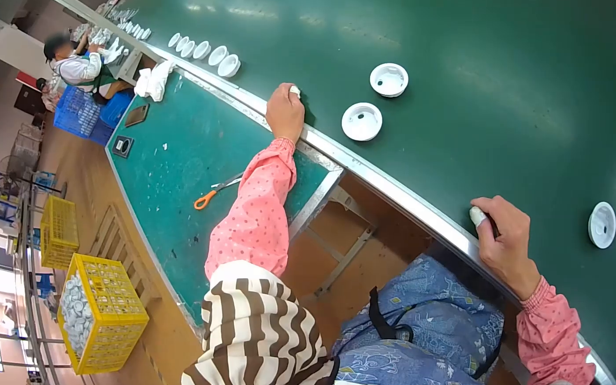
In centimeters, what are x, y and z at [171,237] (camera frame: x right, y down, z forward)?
(-35.2, 12.4, 64.0)

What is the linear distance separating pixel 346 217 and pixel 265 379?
3.257ft

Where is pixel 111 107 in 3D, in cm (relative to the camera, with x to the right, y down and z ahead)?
(-148.6, -64.6, 160.0)

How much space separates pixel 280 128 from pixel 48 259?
3.693 metres

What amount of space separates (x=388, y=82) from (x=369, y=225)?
71.2cm

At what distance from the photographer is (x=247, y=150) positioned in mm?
593

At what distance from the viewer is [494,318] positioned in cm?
43.0

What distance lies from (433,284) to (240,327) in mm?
436

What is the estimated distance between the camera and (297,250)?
1157 millimetres

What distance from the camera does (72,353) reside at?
125.0 cm

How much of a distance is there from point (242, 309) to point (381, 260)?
92.9cm

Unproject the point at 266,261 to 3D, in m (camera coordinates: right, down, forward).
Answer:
(-0.053, 0.090, 0.341)

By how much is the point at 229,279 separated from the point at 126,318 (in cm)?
156.9

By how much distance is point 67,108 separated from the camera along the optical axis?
162.5cm

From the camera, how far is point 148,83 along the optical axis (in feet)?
2.603

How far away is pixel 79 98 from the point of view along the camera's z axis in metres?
1.765

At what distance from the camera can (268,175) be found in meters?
0.435

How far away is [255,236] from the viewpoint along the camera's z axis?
0.366 m
